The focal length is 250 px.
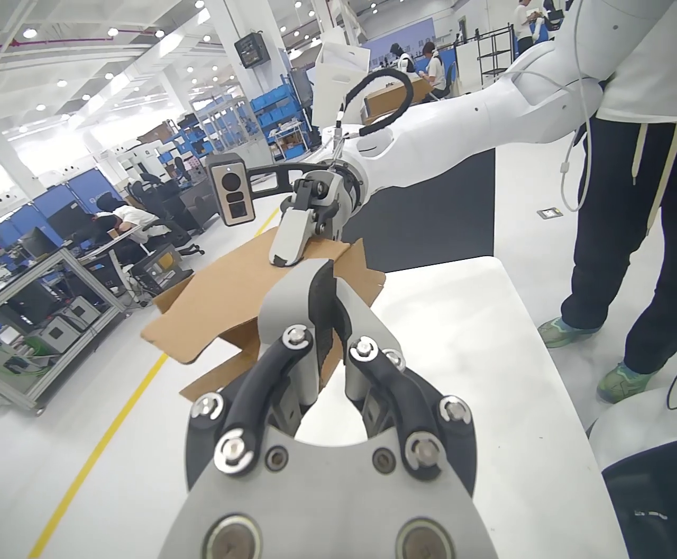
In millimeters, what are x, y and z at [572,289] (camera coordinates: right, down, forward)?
(923, 25, 914)

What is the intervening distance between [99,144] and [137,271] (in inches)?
259.53

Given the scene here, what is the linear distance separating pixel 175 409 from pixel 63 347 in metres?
1.612

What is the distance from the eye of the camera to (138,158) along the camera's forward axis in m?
3.694

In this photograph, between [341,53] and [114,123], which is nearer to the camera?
[341,53]

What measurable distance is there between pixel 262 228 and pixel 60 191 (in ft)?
20.320

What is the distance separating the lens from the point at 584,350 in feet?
3.153

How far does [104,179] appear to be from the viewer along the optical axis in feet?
20.289

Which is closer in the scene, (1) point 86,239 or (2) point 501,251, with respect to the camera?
(2) point 501,251

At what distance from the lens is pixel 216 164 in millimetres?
230

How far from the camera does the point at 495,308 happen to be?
1.573ft

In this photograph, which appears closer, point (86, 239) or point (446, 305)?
point (446, 305)

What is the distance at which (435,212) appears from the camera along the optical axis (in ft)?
3.619

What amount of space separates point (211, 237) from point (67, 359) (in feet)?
7.464

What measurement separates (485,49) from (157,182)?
7.171 meters

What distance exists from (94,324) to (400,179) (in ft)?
10.469

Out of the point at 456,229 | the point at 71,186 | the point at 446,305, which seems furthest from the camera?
the point at 71,186

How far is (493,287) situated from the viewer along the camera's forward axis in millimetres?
518

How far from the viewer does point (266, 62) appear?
6.031 meters

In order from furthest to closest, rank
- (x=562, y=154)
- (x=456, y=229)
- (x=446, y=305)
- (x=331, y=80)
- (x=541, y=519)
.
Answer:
(x=562, y=154) > (x=456, y=229) > (x=331, y=80) > (x=446, y=305) > (x=541, y=519)

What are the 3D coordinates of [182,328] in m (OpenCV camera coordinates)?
(-0.081, 0.025, 0.137)

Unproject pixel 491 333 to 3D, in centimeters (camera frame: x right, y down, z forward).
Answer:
(28.9, 9.0, 44.6)

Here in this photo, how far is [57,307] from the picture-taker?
242.5 centimetres
